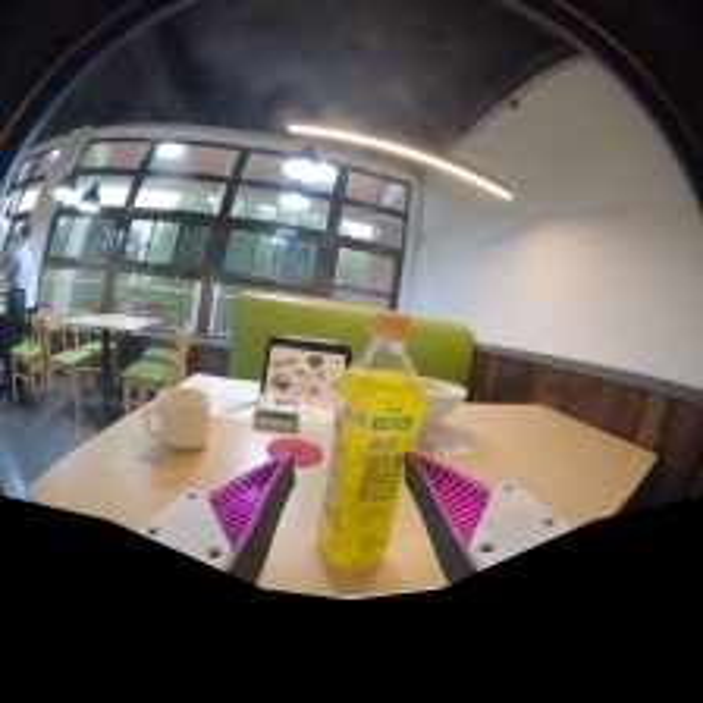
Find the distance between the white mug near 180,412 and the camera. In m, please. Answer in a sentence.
The white mug near 180,412 sits 0.31 m from the camera.
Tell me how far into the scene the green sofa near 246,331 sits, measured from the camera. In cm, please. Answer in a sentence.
The green sofa near 246,331 has a depth from the camera of 125 cm.
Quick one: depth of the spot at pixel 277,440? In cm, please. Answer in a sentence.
The range from the camera to the spot at pixel 277,440 is 43 cm.
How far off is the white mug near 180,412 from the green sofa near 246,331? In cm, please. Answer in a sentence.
Taking depth into account, the green sofa near 246,331 and the white mug near 180,412 are 99 cm apart.
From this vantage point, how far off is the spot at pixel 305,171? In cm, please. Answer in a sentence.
The spot at pixel 305,171 is at a depth of 175 cm.
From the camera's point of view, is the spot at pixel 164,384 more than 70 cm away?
Yes.
